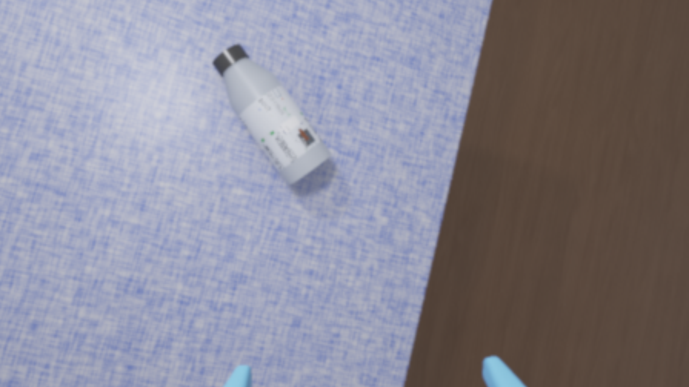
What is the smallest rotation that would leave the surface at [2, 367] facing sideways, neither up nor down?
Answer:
90 degrees
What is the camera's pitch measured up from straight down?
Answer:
14 degrees
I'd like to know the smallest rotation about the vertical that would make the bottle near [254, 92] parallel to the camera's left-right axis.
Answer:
53 degrees
